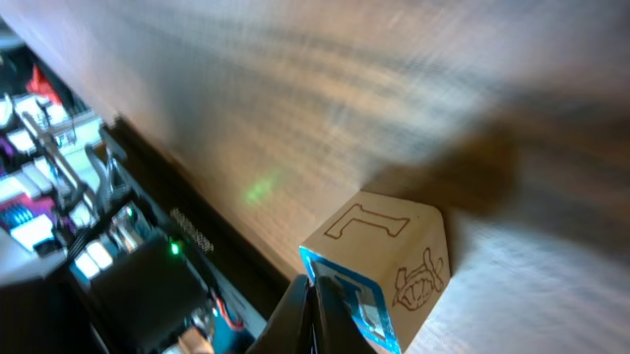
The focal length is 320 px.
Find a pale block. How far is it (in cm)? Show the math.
Pixel: (375, 247)
Endpoints: (341, 209), (433, 307)
Apparent span = sqrt((433 - 341)^2 + (307 - 209)^2) = 134 px
True span ≈ 3.9 cm
Depth = focal length * true span / apparent span = 320 * 3.9 / 134 = 9.3 cm
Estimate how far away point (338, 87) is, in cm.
9.2
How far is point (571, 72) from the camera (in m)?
0.054
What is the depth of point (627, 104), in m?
0.051
